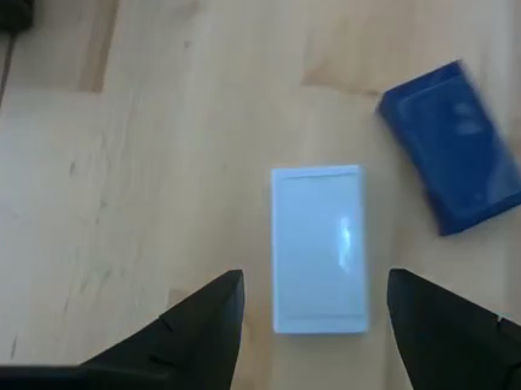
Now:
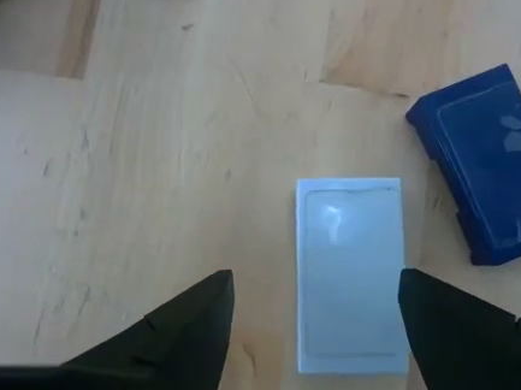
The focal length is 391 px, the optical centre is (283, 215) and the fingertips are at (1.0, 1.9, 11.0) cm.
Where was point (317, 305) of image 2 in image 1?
[290, 274]
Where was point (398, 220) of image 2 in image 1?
[357, 199]
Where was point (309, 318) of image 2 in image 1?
[284, 285]
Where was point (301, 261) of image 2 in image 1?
[276, 237]
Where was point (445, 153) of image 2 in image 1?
[408, 139]
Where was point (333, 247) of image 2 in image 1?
[302, 224]
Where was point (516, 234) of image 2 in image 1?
[473, 205]
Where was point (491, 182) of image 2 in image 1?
[449, 162]
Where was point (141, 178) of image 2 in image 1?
[149, 173]
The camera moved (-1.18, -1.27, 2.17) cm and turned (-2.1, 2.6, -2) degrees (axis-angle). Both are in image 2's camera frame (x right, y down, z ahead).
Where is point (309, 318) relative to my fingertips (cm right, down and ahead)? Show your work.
Same point in image 1: (284, 285)
Lens distortion: small
Corrected for the turn = (284, 285) rotated by (2.1, -2.6, 2) degrees = (264, 270)
Disparity in y = 270 - 318 = -48 px
Pixels from centre = 270 - 215 = 55 px
Depth = (focal length · move down - pixels from centre · move ahead) / disparity = (391 · (-1.27) - 55 · 2.17) / (-48) = (-496.57 - 119.35) / (-48) = -615.92 / (-48) = 12.8 cm
Right of the camera = (x - centre x) · depth / focal length = (309 - 283) · 12.8 / 391 = 0.9 cm
Down from the camera = (y - centre y) · depth / focal length = (318 - 215) · 12.8 / 391 = 3.4 cm
From the fingertips = (right, down, depth) - fingertips = (0.9, 3.4, 12.8) - (1.0, 1.9, 11.0) = (-0.1, 1.5, 1.8) cm
Between the fingers? no
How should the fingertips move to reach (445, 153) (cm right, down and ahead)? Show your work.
Same point in image 1: (408, 139)
Lens distortion: small
Corrected for the turn = (408, 139) rotated by (2.1, -2.6, 2) degrees = (392, 129)
Disparity in x = 392 - 445 = -53 px
Pixels from centre = 392 - 283 = 109 px
Depth = (focal length · move right - pixels from centre · move ahead) / disparity = (391 · (-1.18) - 109 · 2.17) / (-53) = (-461.38 - 236.53) / (-53) = -697.91 / (-53) = 13.2 cm
Right of the camera = (x - centre x) · depth / focal length = (445 - 283) · 13.2 / 391 = 5.5 cm
Down from the camera = (y - centre y) · depth / focal length = (153 - 215) · 13.2 / 391 = -2.1 cm
From the fingertips = (right, down, depth) - fingertips = (5.5, -2.1, 13.2) - (1.0, 1.9, 11.0) = (4.5, -4.0, 2.2) cm
Between the fingers? no
